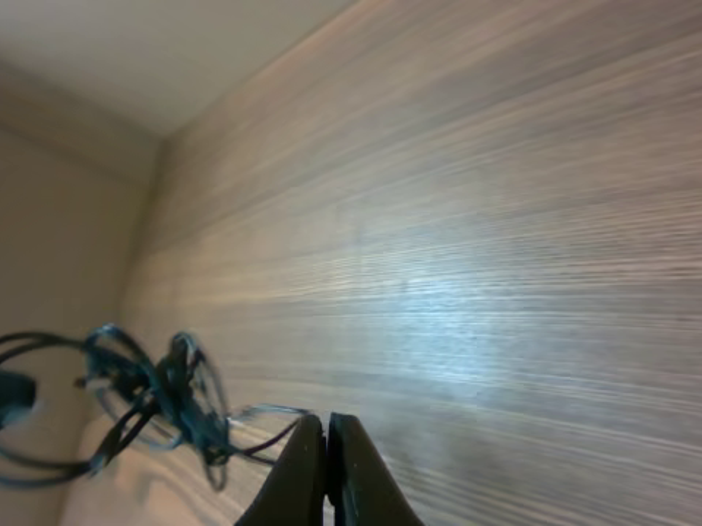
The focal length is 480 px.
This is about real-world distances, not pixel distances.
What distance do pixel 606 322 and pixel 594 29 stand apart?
0.21 meters

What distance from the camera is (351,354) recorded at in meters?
0.41

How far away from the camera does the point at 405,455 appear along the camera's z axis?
0.35 m

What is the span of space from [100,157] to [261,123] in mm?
411

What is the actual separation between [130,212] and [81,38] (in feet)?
1.07

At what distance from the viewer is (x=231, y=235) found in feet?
2.12

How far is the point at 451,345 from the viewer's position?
346 mm

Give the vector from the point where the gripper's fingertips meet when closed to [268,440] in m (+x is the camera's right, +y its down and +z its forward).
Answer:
(-0.077, 0.140, 0.367)

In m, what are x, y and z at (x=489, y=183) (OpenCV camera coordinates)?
(0.105, -0.061, 0.365)

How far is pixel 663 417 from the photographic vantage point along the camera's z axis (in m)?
0.24

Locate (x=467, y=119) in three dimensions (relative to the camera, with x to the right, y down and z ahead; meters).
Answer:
(0.097, -0.120, 0.399)

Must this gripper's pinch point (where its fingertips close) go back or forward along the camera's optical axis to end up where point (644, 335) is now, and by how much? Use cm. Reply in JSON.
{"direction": "forward", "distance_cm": 16.7}

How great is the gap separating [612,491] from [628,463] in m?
0.02

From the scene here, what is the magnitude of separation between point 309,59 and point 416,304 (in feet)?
1.36

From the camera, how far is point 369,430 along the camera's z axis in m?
0.38

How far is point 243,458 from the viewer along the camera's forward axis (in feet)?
1.58

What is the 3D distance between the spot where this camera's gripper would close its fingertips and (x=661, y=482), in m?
0.22

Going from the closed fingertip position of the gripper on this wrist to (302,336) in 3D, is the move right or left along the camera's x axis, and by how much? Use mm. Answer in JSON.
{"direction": "left", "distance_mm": 45}

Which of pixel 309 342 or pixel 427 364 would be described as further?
pixel 309 342

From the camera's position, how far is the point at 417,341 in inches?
14.51

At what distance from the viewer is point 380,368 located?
385mm

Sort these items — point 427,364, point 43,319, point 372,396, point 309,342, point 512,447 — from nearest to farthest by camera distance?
point 512,447, point 427,364, point 372,396, point 309,342, point 43,319

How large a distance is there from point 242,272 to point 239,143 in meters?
0.23

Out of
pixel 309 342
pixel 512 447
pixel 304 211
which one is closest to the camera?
pixel 512 447

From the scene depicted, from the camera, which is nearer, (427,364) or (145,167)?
(427,364)

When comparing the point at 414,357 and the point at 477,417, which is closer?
the point at 477,417

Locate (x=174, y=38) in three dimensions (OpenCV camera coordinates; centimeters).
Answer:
(-26.5, -33.8, 69.9)
